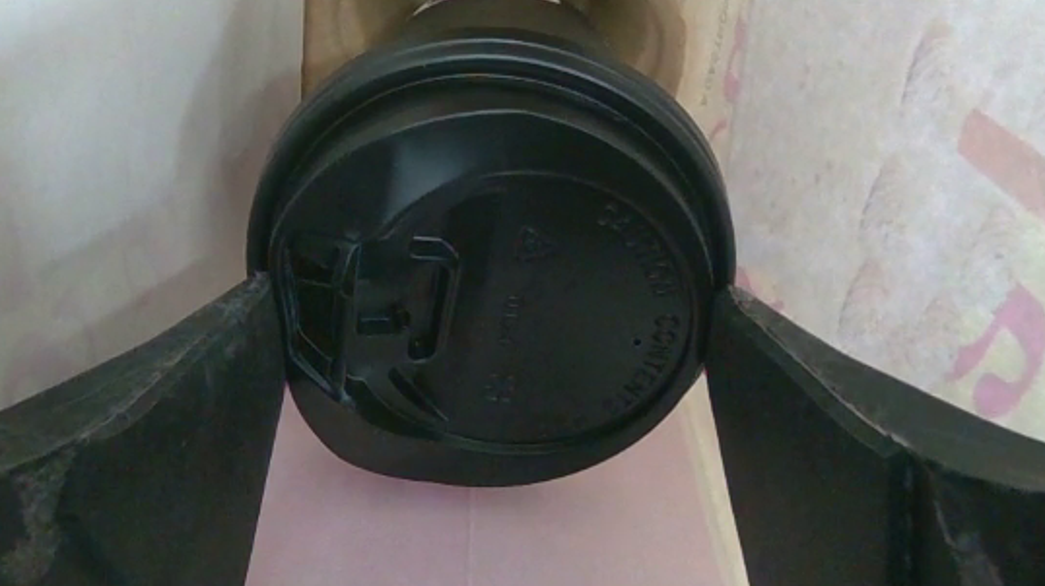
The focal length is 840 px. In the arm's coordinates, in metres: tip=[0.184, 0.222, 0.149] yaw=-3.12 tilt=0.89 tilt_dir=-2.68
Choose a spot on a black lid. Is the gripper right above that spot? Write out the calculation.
Black lid: pixel (490, 245)
Spot straight below the gripper: (495, 288)
Error right in the image ≈ -0.007 m
Error up in the image ≈ 0.016 m
Image right, in the arm's axes = (cos(yaw), sin(yaw)) = (cos(-3.12), sin(-3.12)) = (-1.000, -0.022)
Image up, in the arm's axes = (-sin(yaw), cos(yaw)) = (0.022, -1.000)
Move = error right × image right + error up × image up = -0.007 × (-1.000, -0.022) + 0.016 × (0.022, -1.000) = (0.007, -0.016) m
Goal = tip + move = (0.184, 0.222) + (0.007, -0.016) = (0.191, 0.206) m
Length of the move = √(0.007² + (-0.016)²) = 0.017 m
Lined up (within 0.02 m)? 0.017 < 0.02, so yes
